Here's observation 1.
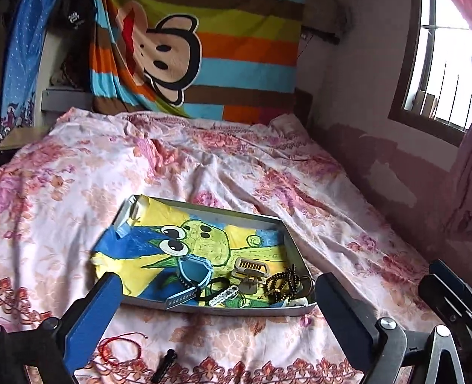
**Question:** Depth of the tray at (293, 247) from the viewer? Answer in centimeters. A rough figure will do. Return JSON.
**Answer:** {"answer_cm": 47}

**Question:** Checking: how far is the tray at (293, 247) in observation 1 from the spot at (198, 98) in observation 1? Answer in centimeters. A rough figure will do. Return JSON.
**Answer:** {"answer_cm": 139}

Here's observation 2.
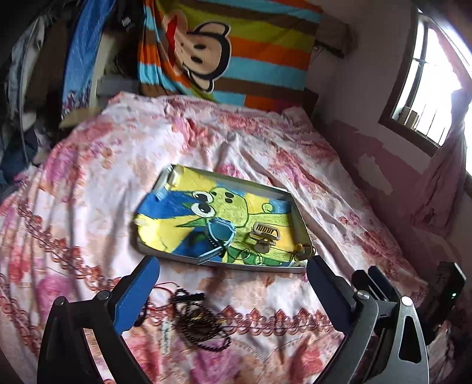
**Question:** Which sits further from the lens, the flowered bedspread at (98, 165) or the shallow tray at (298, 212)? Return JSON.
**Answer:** {"answer": "shallow tray"}

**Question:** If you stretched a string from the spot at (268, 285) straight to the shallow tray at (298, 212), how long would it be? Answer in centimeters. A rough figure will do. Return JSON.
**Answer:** {"answer_cm": 22}

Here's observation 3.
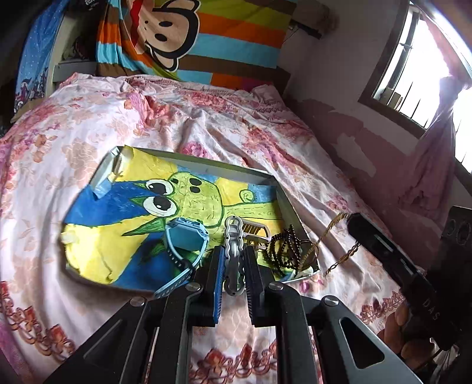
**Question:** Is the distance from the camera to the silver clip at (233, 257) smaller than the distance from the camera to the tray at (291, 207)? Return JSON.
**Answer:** {"answer": true}

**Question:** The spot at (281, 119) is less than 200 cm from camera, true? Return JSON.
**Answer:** {"answer": true}

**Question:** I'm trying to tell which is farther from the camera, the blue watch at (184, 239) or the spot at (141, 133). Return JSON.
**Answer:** {"answer": "spot at (141, 133)"}

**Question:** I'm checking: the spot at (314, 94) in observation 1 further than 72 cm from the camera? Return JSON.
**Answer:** {"answer": true}

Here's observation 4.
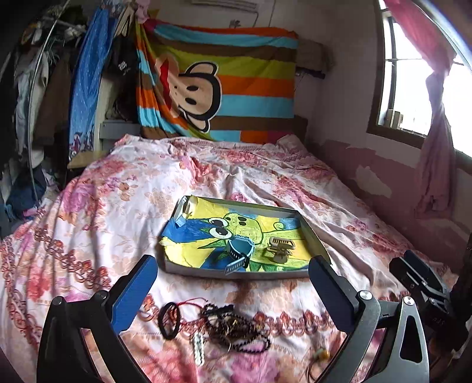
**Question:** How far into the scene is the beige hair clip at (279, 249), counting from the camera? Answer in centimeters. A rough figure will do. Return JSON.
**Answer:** {"answer_cm": 38}

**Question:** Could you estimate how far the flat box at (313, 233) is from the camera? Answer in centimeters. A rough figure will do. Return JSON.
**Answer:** {"answer_cm": 45}

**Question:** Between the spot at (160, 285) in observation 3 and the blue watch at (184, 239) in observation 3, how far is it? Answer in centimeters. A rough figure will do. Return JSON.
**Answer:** {"answer_cm": 7}

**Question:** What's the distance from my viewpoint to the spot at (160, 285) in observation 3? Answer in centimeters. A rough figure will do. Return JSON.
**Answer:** {"answer_cm": 19}

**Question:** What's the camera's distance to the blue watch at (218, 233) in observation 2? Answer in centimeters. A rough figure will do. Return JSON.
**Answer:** {"answer_cm": 32}

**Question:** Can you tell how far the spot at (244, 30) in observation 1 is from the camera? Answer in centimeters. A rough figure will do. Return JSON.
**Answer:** {"answer_cm": 138}

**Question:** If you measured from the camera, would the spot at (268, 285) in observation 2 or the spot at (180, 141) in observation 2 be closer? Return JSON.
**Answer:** {"answer": "spot at (268, 285) in observation 2"}

